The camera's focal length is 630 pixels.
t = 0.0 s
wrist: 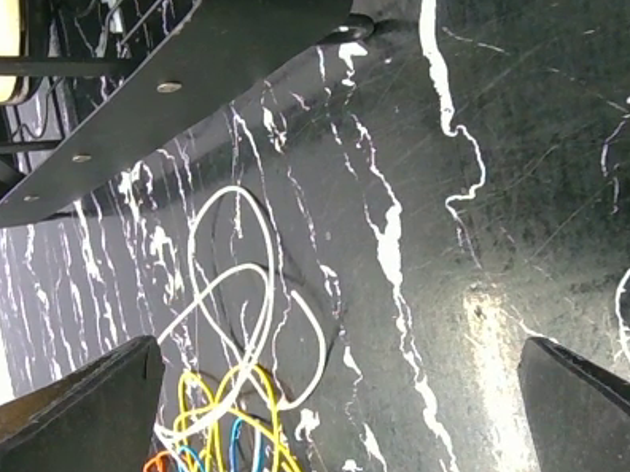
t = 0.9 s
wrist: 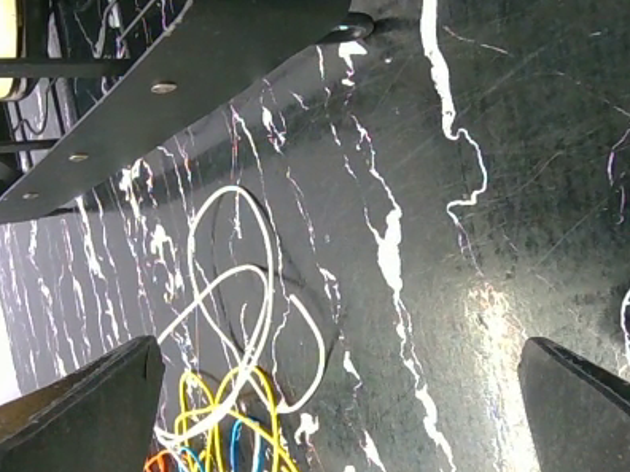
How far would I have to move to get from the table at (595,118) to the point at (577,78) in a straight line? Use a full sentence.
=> The table at (595,118) and the point at (577,78) sit about 0.4 inches from each other.
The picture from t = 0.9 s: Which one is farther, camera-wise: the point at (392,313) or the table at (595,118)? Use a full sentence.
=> When the point at (392,313) and the table at (595,118) are compared by camera distance, the farther is the point at (392,313).
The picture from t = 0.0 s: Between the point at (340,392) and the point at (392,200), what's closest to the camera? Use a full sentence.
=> Of the two, the point at (340,392) and the point at (392,200), the one nearest the camera is the point at (392,200).
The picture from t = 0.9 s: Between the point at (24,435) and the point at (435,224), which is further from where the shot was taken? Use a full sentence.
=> Between the point at (435,224) and the point at (24,435), the greater distance from the camera belongs to the point at (435,224).
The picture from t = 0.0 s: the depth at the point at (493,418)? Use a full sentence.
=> The estimated depth of the point at (493,418) from the camera is 7.4 inches.
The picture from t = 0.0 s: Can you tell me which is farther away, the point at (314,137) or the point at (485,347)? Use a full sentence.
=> Comparing how far the point at (314,137) and the point at (485,347) are from the camera, the farther is the point at (314,137).
